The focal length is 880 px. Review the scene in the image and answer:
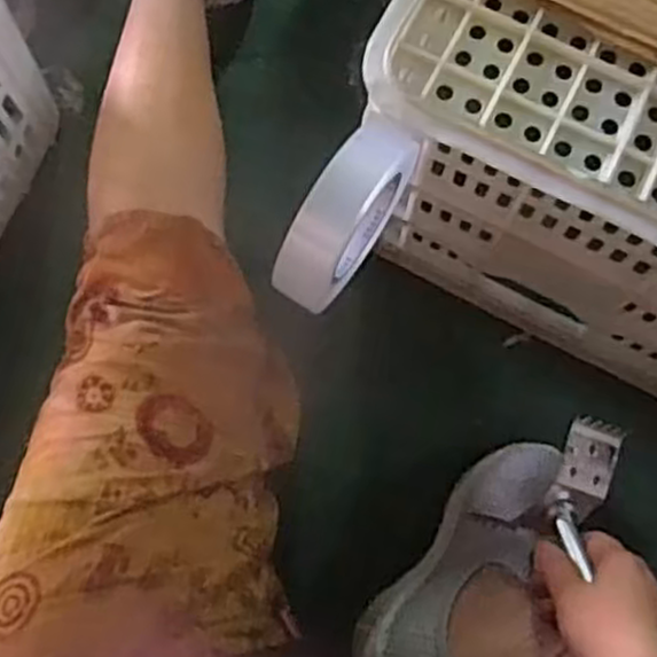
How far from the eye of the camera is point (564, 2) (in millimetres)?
506

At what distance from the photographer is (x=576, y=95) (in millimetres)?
515

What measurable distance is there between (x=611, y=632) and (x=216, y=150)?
16.71 inches

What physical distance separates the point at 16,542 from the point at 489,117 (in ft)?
1.16

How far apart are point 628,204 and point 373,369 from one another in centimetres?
30.9

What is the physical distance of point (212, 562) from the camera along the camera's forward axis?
0.49 m

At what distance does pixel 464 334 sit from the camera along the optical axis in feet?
2.48

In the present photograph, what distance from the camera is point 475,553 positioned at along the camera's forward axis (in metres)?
0.64

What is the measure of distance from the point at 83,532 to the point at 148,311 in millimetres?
136

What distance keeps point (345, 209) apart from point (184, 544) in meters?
0.20

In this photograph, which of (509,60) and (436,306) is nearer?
(509,60)

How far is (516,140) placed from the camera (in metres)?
0.51

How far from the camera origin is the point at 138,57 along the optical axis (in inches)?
26.24

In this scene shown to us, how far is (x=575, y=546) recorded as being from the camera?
1.874ft

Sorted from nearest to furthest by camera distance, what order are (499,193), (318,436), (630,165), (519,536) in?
(630,165) < (499,193) < (519,536) < (318,436)

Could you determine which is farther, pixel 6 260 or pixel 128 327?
pixel 6 260

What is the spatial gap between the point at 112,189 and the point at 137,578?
0.903 feet

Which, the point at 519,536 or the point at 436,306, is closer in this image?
the point at 519,536

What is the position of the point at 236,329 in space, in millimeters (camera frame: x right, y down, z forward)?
(-58, -1, 564)

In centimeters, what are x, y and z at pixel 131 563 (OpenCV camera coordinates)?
(-9.9, 11.7, 46.5)

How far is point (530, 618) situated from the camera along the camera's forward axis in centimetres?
60.0

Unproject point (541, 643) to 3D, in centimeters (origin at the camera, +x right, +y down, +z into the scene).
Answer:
(13.6, 19.8, 58.8)

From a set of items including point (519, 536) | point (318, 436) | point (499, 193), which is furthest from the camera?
point (318, 436)
